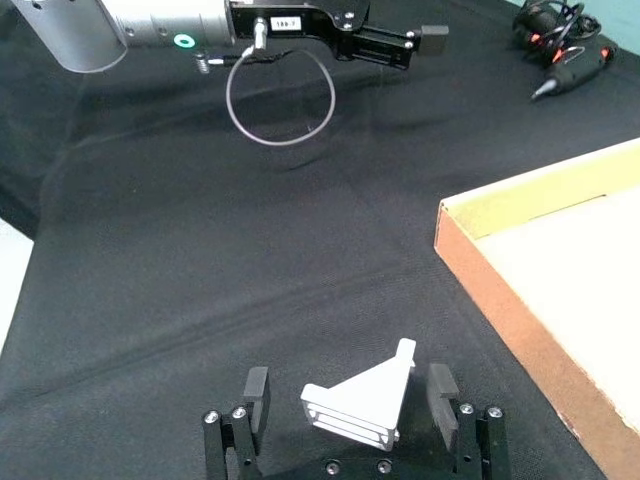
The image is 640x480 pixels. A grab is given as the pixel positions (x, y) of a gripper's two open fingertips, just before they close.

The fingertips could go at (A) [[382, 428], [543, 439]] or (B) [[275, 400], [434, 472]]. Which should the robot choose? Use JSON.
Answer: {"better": "B", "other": "finger_hits_object"}

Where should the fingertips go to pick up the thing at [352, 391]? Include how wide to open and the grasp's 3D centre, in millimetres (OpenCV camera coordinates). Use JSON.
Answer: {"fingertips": [[288, 394], [432, 395]], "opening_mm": 68, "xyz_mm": [19, 73, 185]}

